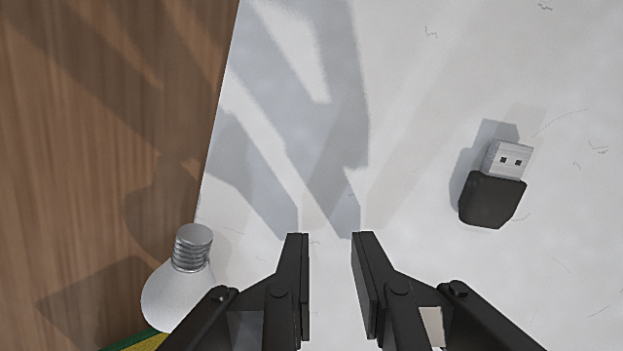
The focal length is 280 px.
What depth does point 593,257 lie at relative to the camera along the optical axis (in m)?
0.113

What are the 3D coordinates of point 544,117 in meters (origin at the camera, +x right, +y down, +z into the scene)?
(0.078, -0.019, 0.094)

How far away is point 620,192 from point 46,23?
0.203 metres

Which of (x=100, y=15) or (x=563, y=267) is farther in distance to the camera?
(x=563, y=267)

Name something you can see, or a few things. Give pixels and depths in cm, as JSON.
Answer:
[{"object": "plug", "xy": [494, 185], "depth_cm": 9.4}, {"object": "bulb", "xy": [179, 279], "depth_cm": 9.2}]

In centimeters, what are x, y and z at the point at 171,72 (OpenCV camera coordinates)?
(-4.5, -3.3, 9.2)

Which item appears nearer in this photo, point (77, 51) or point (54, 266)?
point (77, 51)

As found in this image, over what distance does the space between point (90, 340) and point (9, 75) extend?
0.115 metres

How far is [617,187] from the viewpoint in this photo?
10.3 cm

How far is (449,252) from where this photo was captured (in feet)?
0.367

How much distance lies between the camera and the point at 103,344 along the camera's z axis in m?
0.131

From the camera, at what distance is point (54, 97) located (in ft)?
0.308

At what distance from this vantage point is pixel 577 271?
11.5cm

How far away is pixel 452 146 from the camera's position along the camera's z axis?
9.8cm

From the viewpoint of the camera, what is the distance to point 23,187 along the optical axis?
10.5 cm

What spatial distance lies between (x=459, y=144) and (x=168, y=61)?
3.97 inches

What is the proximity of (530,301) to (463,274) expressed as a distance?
0.112ft
